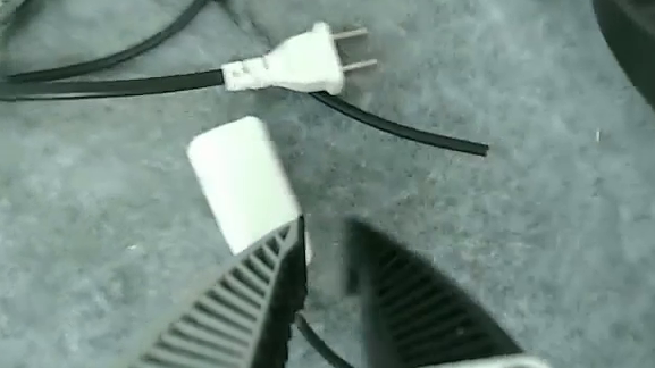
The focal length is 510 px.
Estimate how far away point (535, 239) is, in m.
0.19
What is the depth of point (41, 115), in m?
0.17
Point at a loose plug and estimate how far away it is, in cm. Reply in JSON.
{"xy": [300, 63], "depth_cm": 17.7}
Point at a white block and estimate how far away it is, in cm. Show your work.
Pixel: (242, 180)
Edges: (206, 199), (281, 167)
Apparent span = √((281 - 206)² + (199 - 167)²) = 82 px
True span ≈ 2.7 cm
Distance = focal length · true span / apparent span = 510 · 2.7 / 82 = 16.8 cm
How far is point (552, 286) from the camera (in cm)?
19.2
